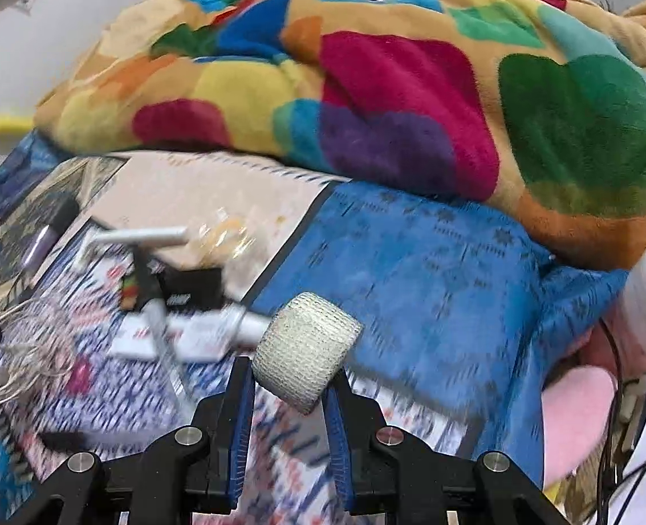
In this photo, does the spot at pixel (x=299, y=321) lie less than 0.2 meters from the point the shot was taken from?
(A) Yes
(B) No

A

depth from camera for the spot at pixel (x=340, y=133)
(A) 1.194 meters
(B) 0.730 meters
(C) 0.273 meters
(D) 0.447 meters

C

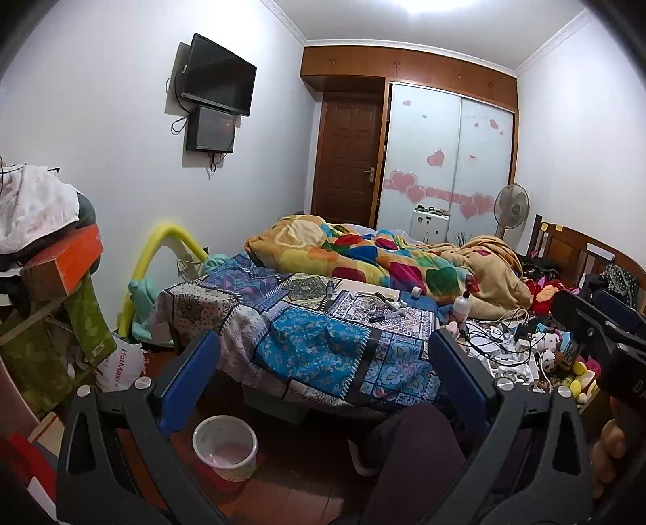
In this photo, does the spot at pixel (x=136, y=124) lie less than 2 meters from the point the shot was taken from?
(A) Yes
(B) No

A

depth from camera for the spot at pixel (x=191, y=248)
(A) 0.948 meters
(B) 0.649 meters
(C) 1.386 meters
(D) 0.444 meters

C

